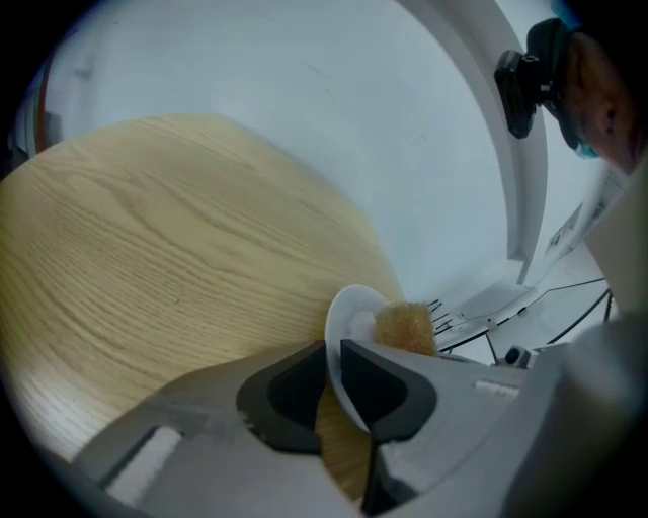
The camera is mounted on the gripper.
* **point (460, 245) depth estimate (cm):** 67.4
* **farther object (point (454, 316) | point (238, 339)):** point (454, 316)
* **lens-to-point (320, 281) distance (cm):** 16.4
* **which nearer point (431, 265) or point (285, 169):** point (285, 169)
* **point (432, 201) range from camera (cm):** 50.4
